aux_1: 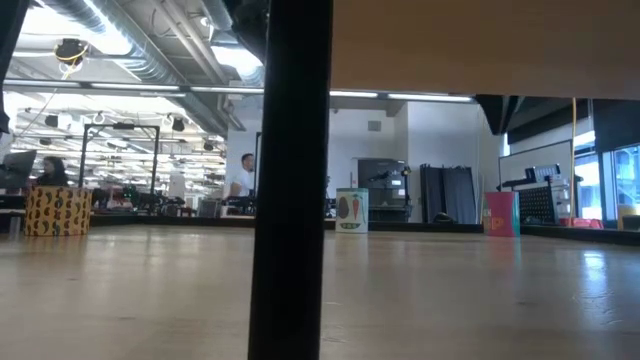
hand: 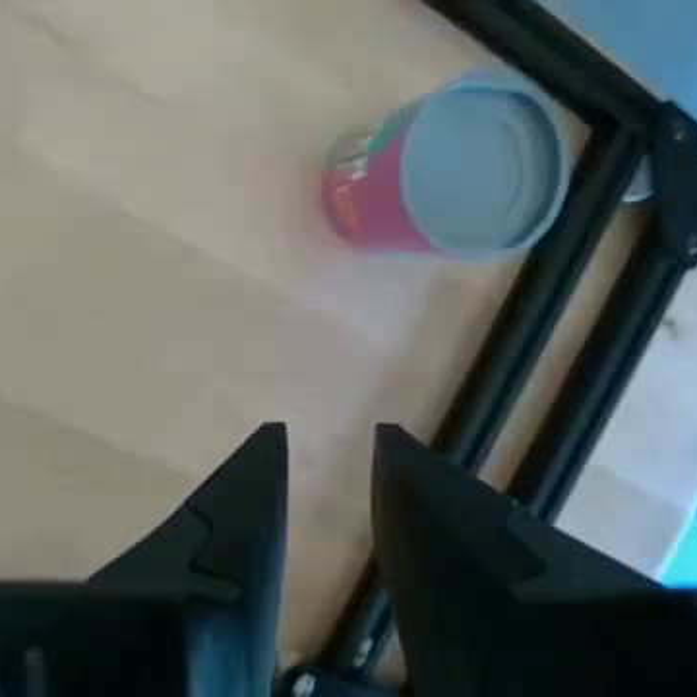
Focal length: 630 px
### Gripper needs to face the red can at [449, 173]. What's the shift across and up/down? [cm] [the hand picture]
That's 5 cm to the right and 4 cm up.

